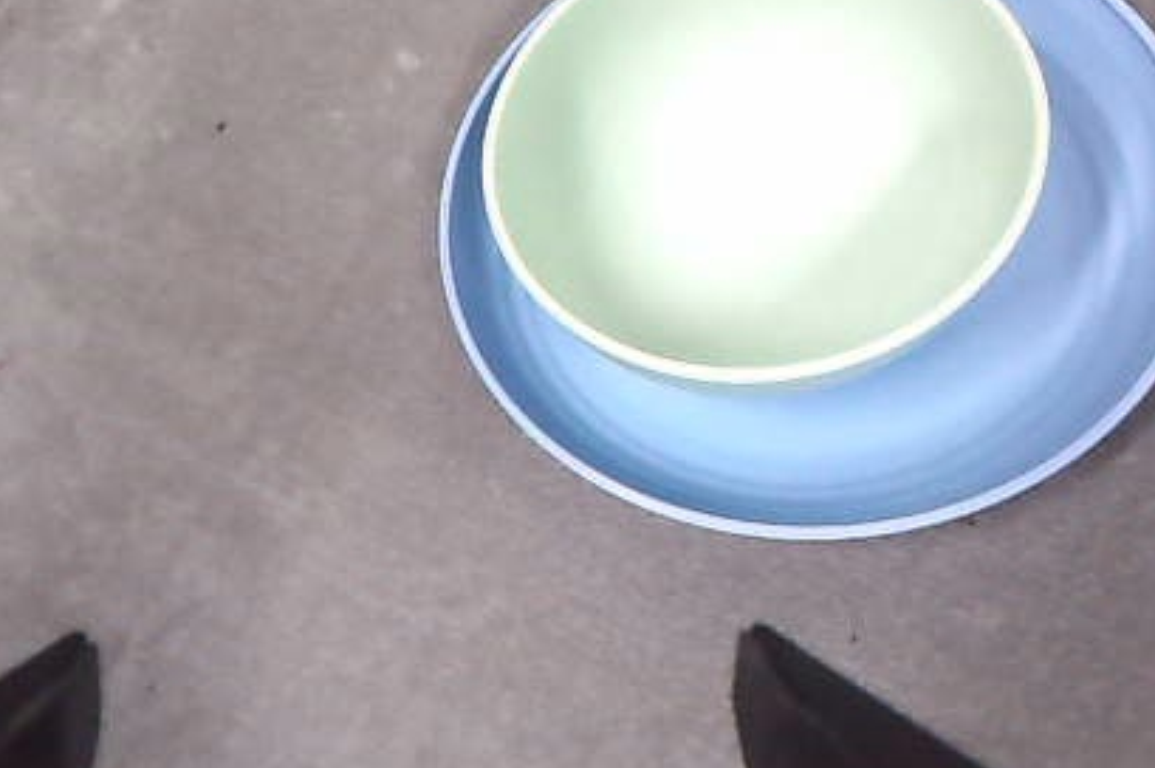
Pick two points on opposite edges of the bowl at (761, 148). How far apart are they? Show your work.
True size ≈ 13.7 cm
Opposite edges: (487, 149), (1049, 149)
Size in the image = 1049 − 487 = 562 px
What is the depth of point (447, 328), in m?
0.388
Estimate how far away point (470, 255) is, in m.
0.377
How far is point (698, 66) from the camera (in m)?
0.380
